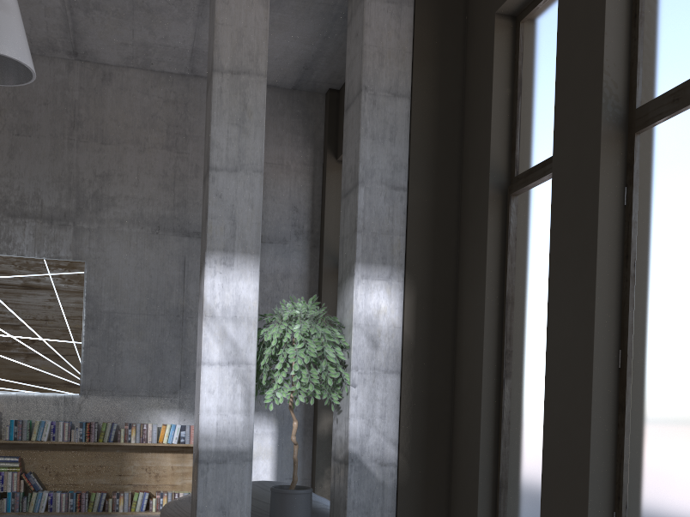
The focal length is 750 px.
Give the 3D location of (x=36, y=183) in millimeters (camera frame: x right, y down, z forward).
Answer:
(-3472, -828, 8635)

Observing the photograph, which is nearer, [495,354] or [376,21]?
[495,354]

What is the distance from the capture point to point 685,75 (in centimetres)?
413

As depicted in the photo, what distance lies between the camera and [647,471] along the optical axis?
12.9 ft

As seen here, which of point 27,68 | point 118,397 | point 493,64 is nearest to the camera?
point 27,68

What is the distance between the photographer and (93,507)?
26.0 feet

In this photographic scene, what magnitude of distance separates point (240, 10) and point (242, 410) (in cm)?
297

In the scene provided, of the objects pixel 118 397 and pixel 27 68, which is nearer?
pixel 27 68

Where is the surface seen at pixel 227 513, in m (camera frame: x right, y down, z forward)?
(-0.86, 1.87, 5.31)

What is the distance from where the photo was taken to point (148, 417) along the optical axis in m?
8.50

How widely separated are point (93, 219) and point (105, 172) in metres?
0.56

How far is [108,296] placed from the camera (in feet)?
28.3

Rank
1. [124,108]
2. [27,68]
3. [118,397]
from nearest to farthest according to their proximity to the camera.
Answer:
[27,68]
[118,397]
[124,108]

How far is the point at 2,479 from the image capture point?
25.3 feet

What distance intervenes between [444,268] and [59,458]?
16.4 feet

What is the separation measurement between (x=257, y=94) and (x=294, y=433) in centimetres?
259

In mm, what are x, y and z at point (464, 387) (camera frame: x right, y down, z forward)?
(925, 993, 5752)

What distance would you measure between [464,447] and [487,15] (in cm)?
326

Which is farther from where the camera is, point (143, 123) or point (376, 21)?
point (143, 123)

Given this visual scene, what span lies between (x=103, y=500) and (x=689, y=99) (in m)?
6.83

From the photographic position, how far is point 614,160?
4.43m

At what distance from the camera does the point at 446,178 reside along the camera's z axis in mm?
6219

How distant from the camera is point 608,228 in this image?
171 inches
